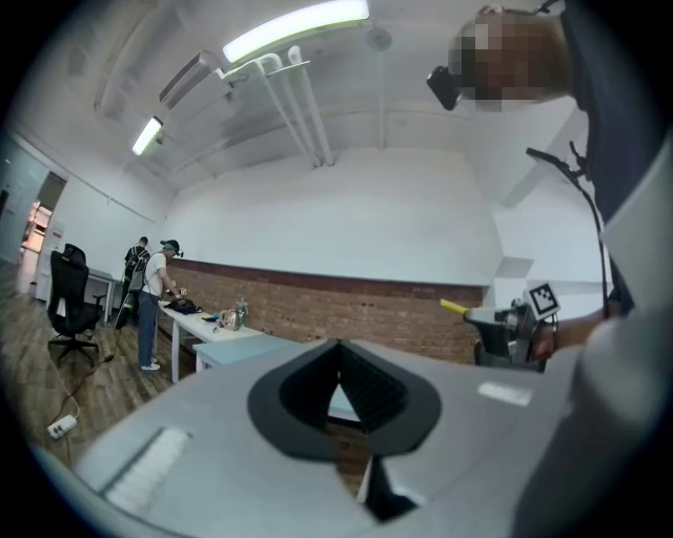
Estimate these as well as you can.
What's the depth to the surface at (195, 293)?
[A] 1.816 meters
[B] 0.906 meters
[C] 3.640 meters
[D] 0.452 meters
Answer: A
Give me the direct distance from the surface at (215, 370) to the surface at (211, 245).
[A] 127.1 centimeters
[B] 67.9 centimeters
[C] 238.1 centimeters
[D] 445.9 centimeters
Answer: C
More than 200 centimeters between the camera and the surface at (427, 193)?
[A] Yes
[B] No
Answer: B
